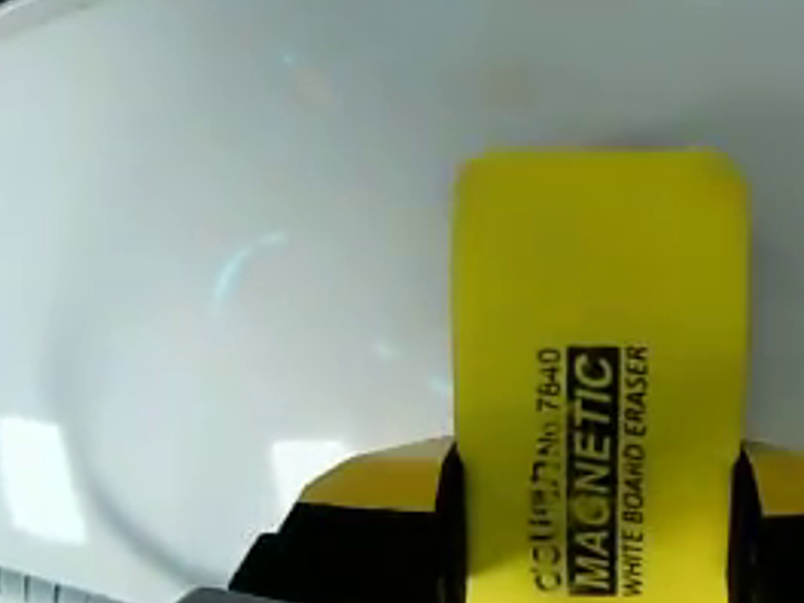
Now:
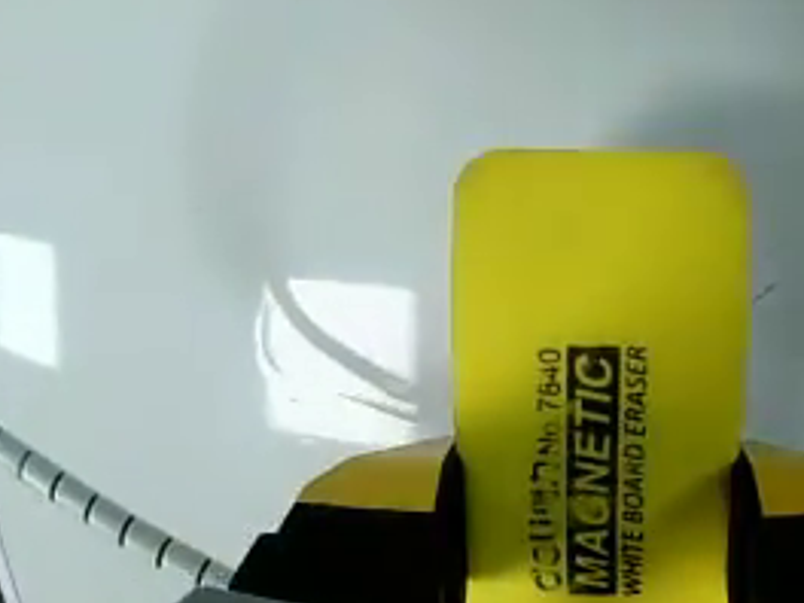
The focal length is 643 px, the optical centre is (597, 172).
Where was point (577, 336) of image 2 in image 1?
moved
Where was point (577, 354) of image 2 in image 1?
moved
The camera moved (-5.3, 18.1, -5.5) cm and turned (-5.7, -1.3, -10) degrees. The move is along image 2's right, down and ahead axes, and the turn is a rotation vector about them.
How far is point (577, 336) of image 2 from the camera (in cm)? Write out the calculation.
In image 1: it moved, so can't triangulate
Estimated depth ≈ 9.1 cm
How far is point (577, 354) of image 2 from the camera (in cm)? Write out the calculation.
In image 1: it moved, so can't triangulate
Estimated depth ≈ 9.1 cm
